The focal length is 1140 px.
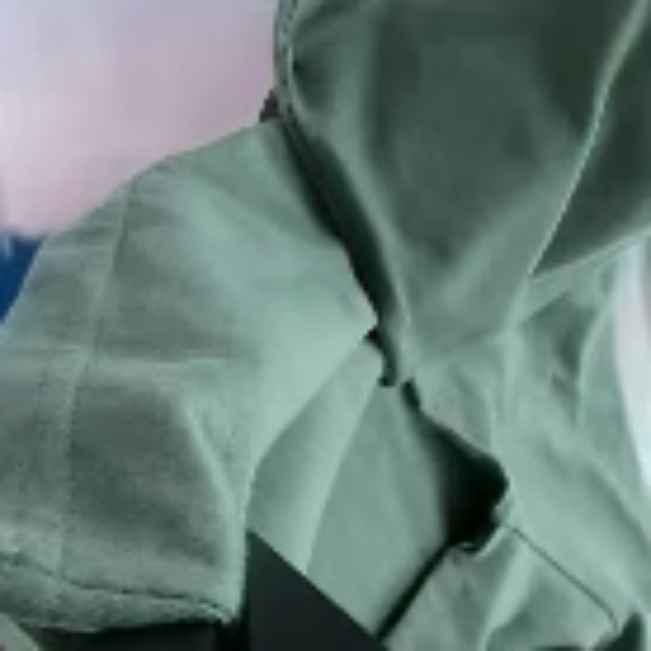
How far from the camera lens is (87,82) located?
326mm

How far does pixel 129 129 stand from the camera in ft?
1.118

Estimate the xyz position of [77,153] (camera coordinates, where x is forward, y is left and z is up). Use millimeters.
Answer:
(325, 71, 50)

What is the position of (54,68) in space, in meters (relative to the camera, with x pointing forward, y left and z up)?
(0.316, 0.076, 0.072)

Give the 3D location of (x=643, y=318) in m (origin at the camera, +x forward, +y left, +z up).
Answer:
(0.676, -0.184, 0.004)

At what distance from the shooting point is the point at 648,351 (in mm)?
688

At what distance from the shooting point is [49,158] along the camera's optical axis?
1.040 ft

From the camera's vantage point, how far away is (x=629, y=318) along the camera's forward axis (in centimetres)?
65.7

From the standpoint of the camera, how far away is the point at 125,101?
0.339 metres

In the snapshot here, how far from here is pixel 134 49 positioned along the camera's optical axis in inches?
13.39

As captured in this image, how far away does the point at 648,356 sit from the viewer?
0.689m

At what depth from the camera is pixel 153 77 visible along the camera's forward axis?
347 millimetres
